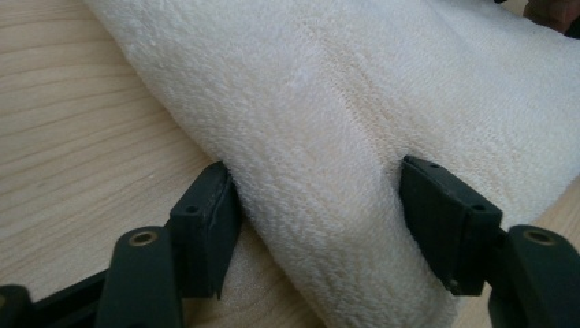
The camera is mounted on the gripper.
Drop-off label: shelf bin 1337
Quick one: depth of the towel at pixel [328, 123]? I need it in mm. Roughly is fine.
Its depth is about 96 mm.
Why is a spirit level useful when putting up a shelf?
It shows whether the shelf is truly horizontal, so it doesn't end up sloping.
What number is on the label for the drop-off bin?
The drop-off bin is number 1337.
What distance separates the surface at [244, 22] from the camera? I need it in mm. Roughly is fine.
The depth is 98 mm.
Based on this photo, what's the distance between the surface at [446, 134] and the towel at pixel [328, 123]? I need it in mm. Roughly is fine.
About 48 mm apart.
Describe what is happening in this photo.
A soft, cream-coloured cloth lies on a surface with a pale wood grain. Two black gripper fingers come in from the bottom of the view, one on either side of a fold in the cloth. Something dark is partly visible in the top right corner.
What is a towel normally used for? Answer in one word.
Drying
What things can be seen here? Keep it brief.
Cream cloth, wood-grain surface, black gripper fingers, dark object in the corner
